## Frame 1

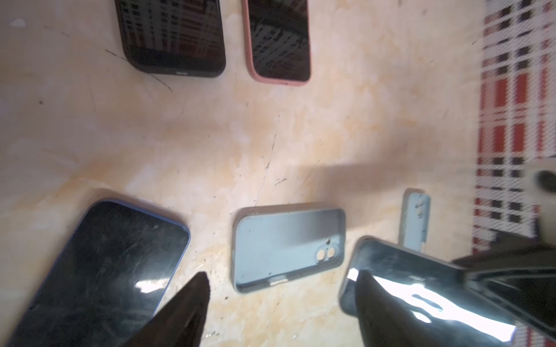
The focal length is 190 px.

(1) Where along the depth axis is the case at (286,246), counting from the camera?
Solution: Looks like 8.9 inches.
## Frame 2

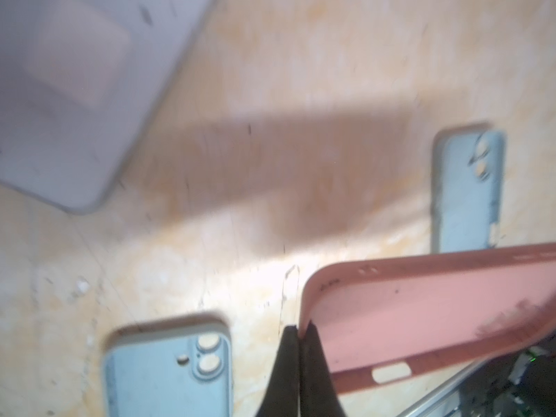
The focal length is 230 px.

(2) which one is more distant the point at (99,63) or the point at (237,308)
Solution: The point at (237,308) is more distant.
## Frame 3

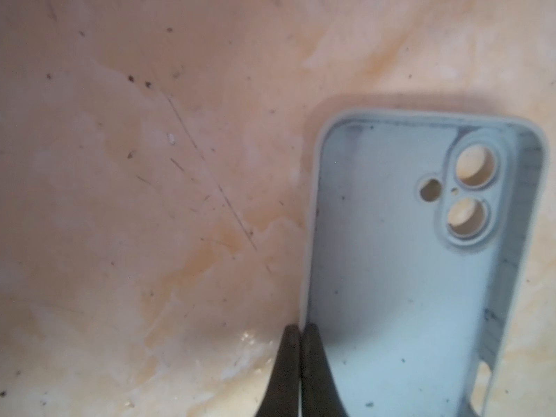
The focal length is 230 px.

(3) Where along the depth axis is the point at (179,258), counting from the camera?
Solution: I'd estimate 3.7 inches.
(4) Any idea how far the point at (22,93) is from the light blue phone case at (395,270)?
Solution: Looks like 5.5 inches.
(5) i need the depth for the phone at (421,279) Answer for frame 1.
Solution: Roughly 6.7 inches.
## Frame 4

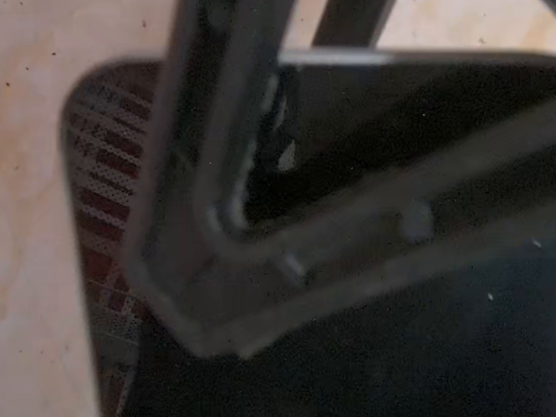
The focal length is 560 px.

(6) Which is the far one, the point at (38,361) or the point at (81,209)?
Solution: Probably the point at (38,361).
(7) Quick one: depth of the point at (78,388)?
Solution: It's about 9.4 inches away.
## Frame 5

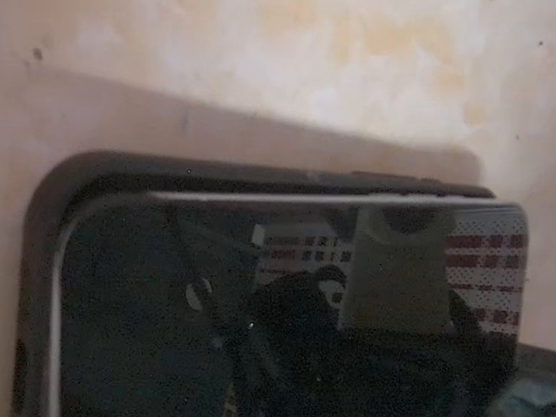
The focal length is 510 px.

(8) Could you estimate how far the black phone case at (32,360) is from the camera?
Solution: It's 3.0 inches away.
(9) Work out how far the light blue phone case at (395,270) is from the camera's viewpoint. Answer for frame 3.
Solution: The depth is 3.5 inches.
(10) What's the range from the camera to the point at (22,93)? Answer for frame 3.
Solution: Approximately 3.3 inches.
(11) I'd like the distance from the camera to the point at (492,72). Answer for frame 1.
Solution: The depth is 20.9 inches.
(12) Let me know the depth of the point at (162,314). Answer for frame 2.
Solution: I'd estimate 6.3 inches.
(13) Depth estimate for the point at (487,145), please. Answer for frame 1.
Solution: 21.4 inches, roughly.
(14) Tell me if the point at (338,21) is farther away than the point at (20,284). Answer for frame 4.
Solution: no
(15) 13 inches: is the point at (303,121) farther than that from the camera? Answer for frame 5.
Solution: no
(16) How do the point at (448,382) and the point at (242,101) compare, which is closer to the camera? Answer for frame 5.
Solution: Looks like the point at (242,101).
